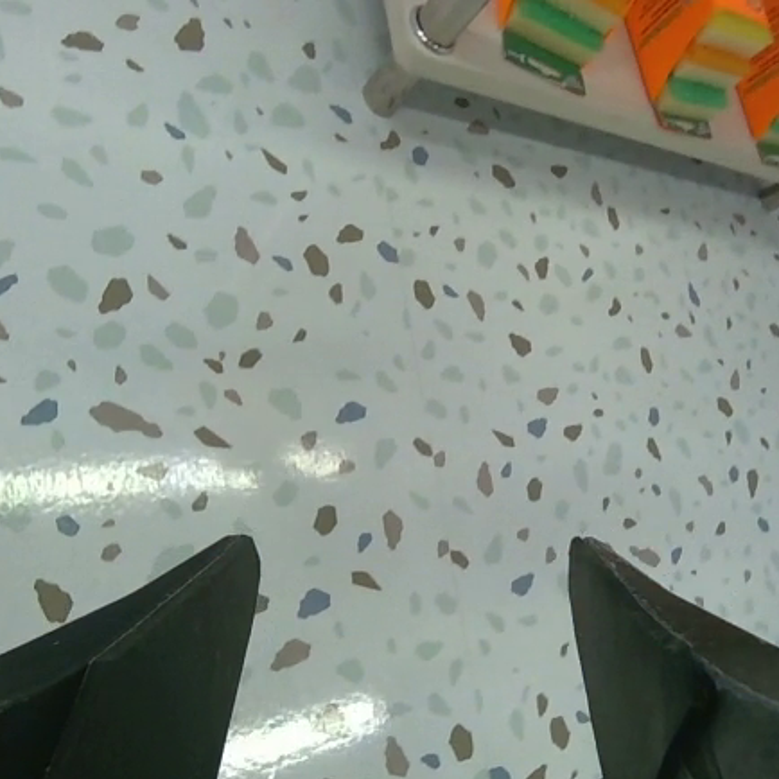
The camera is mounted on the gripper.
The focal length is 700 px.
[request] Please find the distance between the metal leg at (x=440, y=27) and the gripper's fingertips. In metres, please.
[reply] 0.340 metres
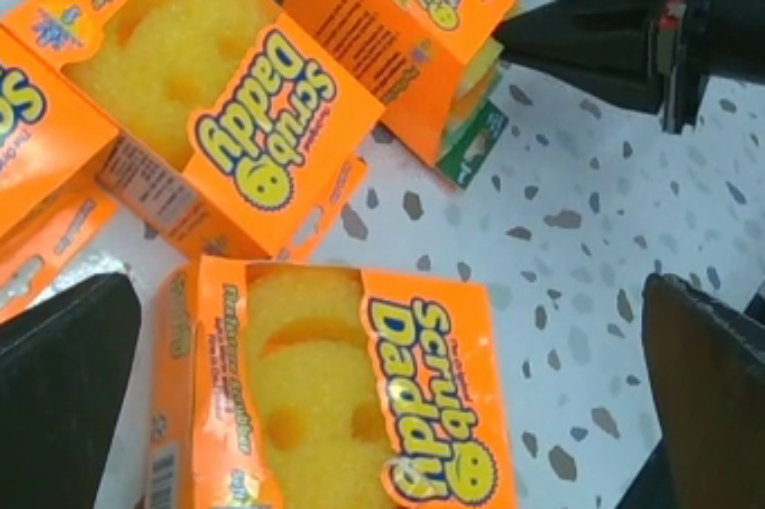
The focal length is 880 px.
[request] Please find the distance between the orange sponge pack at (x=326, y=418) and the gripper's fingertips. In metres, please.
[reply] 0.188 metres
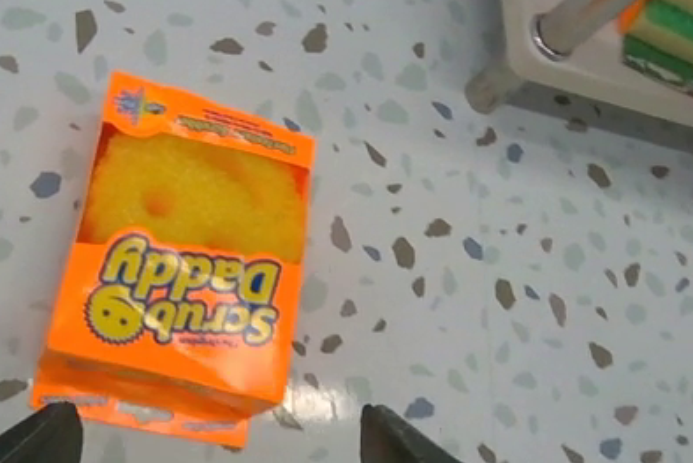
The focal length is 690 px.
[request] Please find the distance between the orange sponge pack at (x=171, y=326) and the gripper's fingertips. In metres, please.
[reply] 0.143 metres
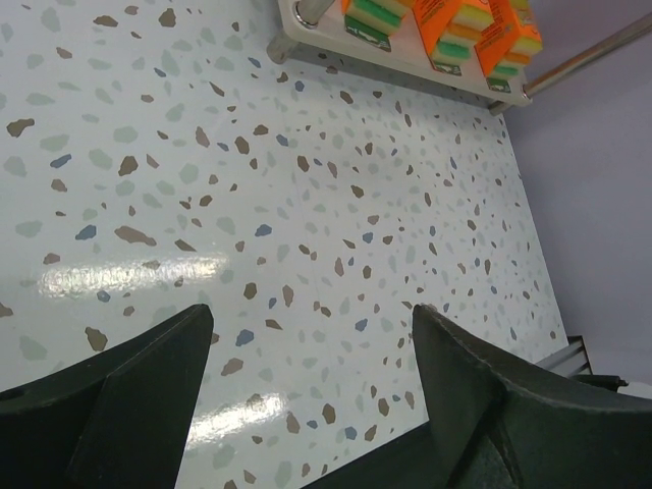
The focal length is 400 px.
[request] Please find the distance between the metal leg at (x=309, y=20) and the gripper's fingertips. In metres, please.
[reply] 0.349 metres
